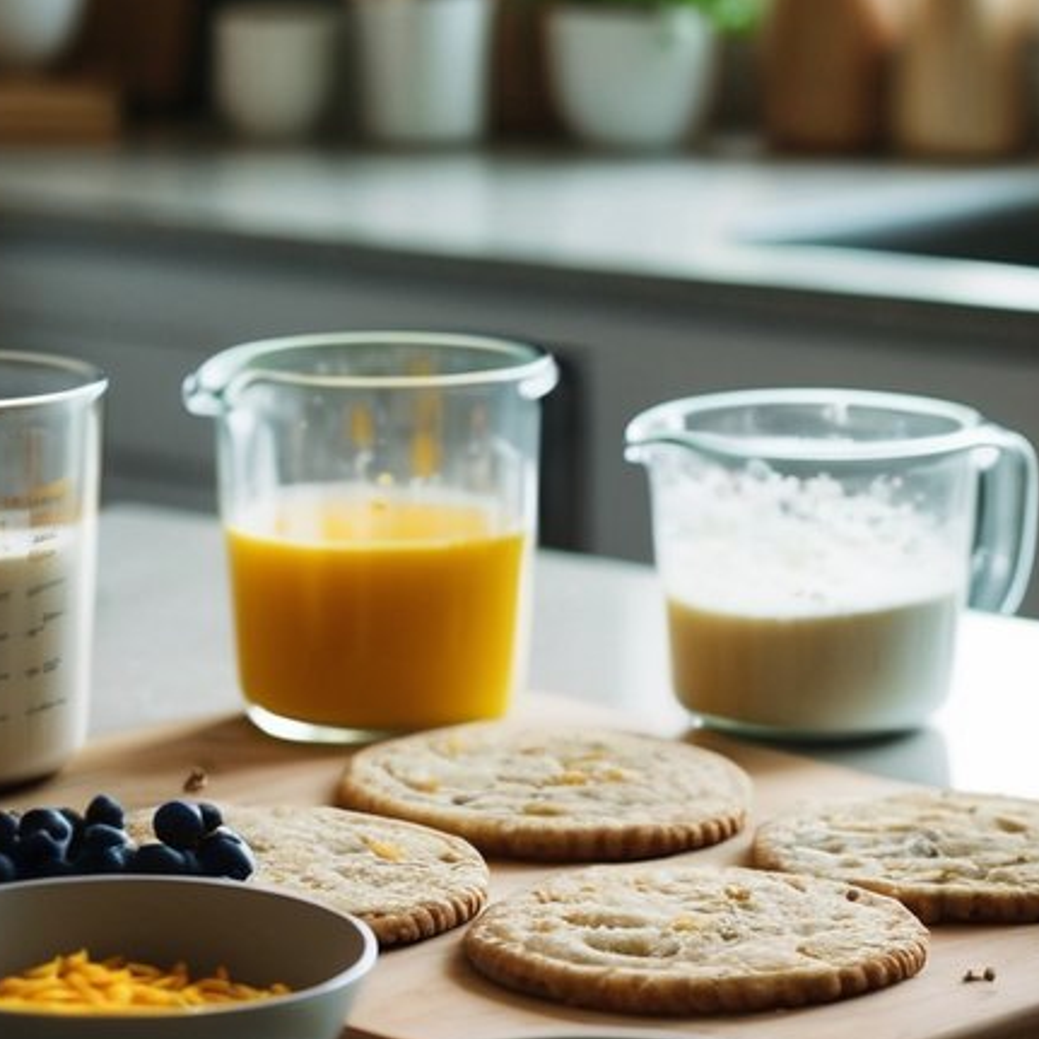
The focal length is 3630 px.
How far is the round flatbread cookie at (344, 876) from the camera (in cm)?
133.7
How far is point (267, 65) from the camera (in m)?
3.59
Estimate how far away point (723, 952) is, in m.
1.25
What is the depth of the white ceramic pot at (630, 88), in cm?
343.2
